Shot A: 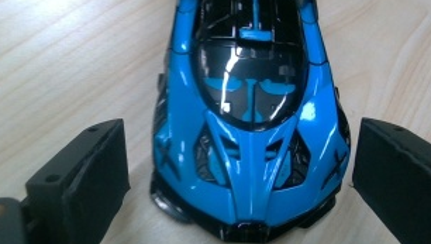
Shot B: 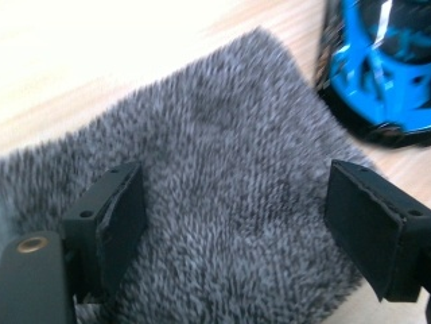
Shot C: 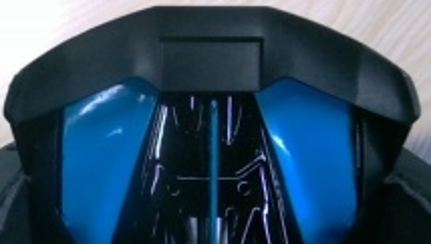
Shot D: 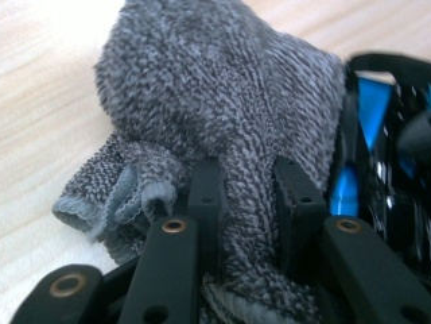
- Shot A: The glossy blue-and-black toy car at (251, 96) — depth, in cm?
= 10.3
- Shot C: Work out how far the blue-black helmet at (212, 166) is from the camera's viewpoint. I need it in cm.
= 7.5
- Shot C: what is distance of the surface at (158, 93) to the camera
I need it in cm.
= 7.3
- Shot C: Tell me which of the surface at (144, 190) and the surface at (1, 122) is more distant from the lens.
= surface at (1, 122)
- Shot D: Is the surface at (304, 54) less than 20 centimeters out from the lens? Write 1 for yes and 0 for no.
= 1
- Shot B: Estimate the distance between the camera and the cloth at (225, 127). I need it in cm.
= 11.8
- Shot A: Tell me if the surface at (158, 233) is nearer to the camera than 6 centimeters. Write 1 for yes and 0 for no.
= 0
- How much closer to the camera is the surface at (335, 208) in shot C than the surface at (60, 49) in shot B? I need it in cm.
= 7.2
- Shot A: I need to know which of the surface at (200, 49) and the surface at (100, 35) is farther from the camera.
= surface at (100, 35)
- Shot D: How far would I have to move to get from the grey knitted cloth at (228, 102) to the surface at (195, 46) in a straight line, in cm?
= 1.9
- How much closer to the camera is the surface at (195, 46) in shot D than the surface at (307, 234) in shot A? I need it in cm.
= 2.6
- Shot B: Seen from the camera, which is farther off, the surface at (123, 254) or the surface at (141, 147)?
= surface at (141, 147)
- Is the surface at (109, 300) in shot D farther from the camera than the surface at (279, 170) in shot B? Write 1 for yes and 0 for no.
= 0
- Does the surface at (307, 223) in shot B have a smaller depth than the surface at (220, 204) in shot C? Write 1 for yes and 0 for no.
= 0
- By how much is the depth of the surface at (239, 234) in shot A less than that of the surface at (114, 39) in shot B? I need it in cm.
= 6.1
